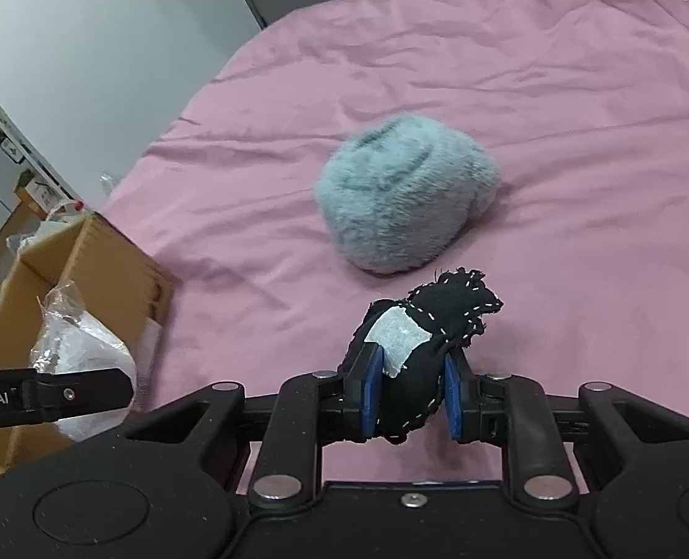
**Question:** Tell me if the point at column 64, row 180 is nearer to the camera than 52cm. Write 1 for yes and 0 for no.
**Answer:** 0

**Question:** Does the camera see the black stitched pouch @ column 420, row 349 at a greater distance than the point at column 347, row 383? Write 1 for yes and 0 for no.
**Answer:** 1

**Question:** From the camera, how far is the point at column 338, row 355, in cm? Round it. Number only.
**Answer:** 25

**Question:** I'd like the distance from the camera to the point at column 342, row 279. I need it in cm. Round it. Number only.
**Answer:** 28

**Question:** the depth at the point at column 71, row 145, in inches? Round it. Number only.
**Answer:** 49

